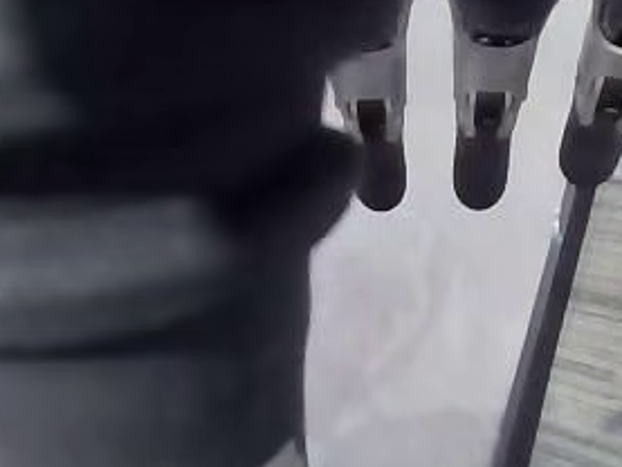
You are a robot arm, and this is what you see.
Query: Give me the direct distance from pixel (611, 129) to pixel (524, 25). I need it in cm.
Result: 4.6 cm
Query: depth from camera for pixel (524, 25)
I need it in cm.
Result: 11.0 cm
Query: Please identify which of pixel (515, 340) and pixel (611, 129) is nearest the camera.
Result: Pixel (611, 129)
